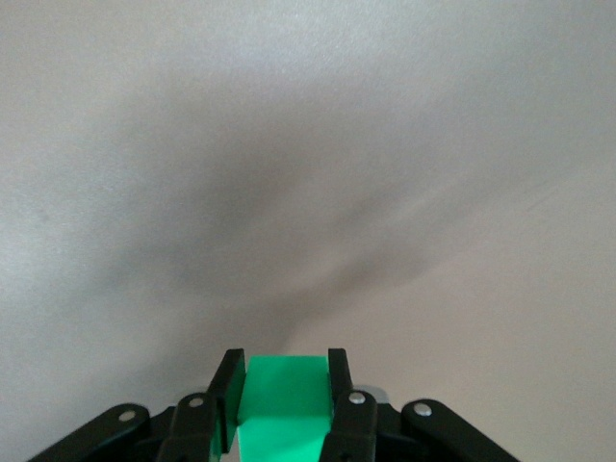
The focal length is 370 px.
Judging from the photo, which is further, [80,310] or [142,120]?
[80,310]

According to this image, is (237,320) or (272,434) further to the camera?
(237,320)

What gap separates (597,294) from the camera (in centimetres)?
24.8

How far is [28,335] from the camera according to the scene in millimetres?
235

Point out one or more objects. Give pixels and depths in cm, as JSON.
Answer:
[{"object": "green cube", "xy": [285, 390], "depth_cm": 14.7}]

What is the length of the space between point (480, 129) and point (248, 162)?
0.416ft

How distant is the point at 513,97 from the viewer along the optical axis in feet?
0.640

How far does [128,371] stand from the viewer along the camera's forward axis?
0.250 m

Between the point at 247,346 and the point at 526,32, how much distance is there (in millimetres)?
239

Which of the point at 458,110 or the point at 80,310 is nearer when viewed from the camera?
the point at 458,110

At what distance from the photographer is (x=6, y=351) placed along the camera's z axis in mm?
239

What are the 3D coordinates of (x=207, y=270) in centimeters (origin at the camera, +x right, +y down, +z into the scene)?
(-6.2, 2.3, 22.4)

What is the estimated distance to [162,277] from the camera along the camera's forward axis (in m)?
0.224

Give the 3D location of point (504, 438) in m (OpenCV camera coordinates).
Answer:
(0.158, 0.167, 0.299)

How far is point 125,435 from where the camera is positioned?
0.101 m

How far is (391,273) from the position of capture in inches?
9.15

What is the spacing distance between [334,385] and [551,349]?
0.713 feet

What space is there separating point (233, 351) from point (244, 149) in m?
0.103
